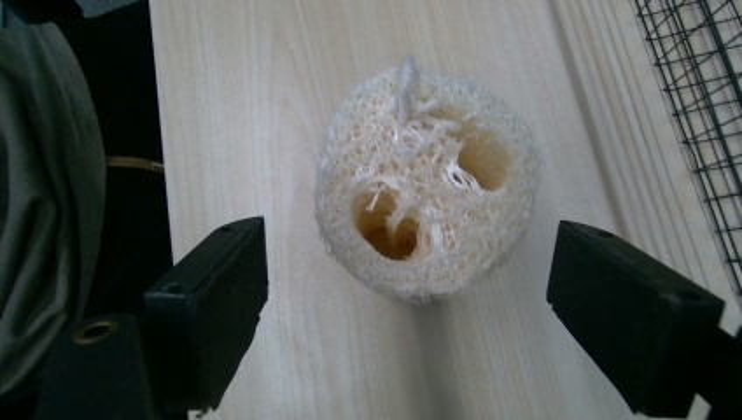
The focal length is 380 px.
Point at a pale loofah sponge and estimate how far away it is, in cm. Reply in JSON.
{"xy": [426, 205], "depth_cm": 9.8}
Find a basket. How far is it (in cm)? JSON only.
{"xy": [695, 112], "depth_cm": 17.2}
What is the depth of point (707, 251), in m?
0.16
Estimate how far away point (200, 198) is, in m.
0.19
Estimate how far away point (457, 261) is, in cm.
9.7
